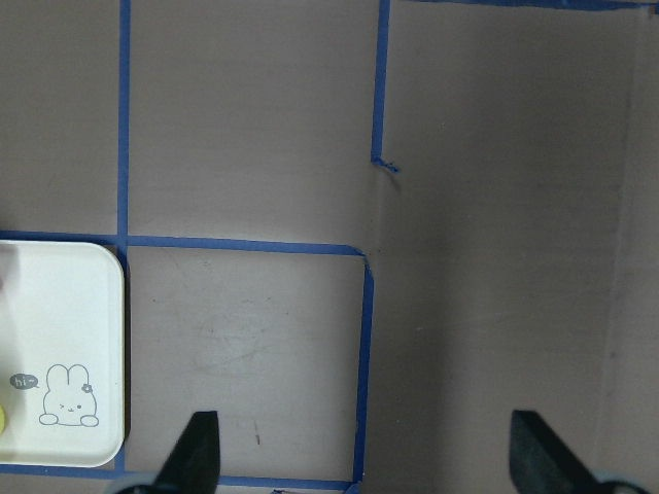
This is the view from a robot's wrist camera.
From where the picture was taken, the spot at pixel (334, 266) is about forty-six centimetres away.
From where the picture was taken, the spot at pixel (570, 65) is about forty-five centimetres away.
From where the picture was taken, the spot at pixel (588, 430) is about forty-eight centimetres away.
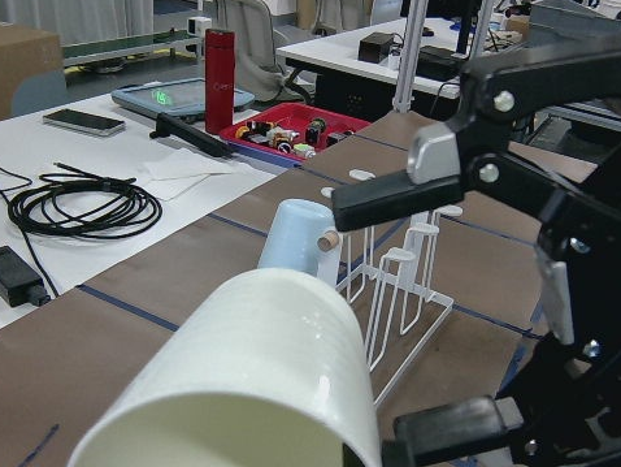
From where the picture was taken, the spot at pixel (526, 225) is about ninety-six centimetres away.
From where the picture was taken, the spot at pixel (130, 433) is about seventeen centimetres away.
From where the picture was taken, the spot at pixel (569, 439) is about twenty centimetres away.
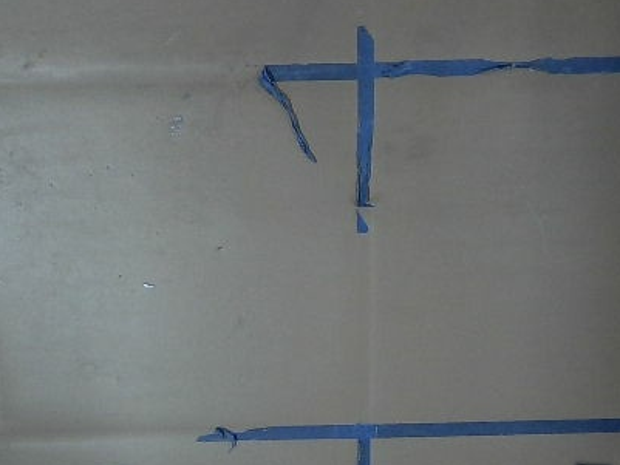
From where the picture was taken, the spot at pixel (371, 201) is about forty-six centimetres away.
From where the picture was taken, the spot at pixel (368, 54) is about forty-four centimetres away.
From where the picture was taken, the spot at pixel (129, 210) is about forty-five centimetres away.
